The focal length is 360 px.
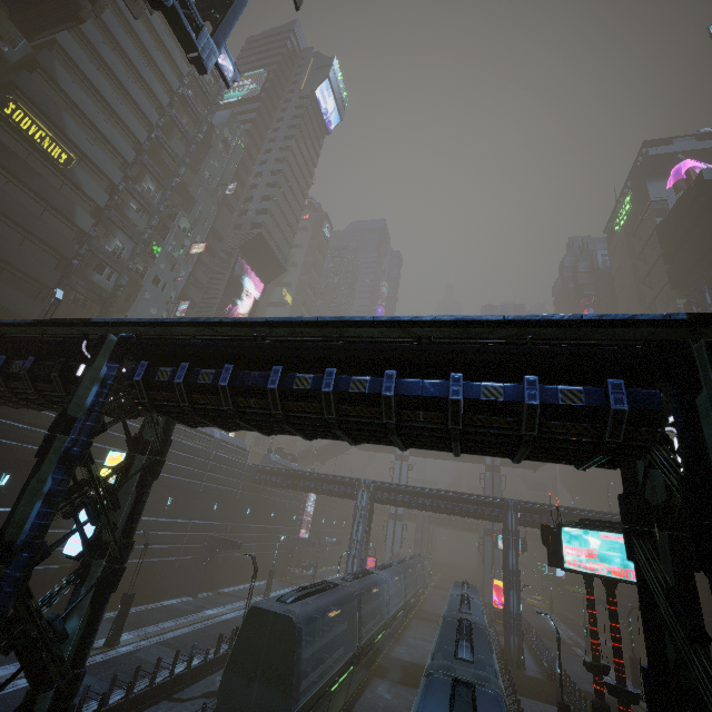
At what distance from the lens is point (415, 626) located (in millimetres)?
38500

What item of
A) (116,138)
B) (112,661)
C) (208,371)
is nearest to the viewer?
(208,371)

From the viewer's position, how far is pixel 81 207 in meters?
31.2

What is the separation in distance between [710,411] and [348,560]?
110 feet

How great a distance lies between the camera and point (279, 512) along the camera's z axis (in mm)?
46000

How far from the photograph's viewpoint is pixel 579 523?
1288 centimetres

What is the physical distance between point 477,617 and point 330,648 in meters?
9.24

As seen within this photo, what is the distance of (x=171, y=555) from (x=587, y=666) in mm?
28908

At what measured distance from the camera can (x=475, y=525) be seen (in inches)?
2972

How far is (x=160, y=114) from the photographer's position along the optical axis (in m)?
39.8

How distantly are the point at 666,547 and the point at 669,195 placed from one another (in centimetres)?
8690

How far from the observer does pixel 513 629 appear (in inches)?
1179

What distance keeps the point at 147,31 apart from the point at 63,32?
10.7 m

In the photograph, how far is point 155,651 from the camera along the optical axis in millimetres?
19703

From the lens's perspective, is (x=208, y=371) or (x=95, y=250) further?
(x=95, y=250)

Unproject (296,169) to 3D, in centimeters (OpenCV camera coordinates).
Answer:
(-1075, -3366, 6431)

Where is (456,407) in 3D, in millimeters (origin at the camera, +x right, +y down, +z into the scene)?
(1945, 1000, 6879)

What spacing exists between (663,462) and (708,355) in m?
1.97

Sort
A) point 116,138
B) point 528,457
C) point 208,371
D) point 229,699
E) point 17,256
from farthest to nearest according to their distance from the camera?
point 116,138 > point 17,256 > point 229,699 > point 208,371 > point 528,457

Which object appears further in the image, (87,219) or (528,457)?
(87,219)

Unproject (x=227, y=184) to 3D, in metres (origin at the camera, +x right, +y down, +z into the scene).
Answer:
(-18.23, -24.38, 50.50)

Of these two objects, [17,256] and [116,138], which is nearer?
[17,256]

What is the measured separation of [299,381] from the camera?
8070 millimetres
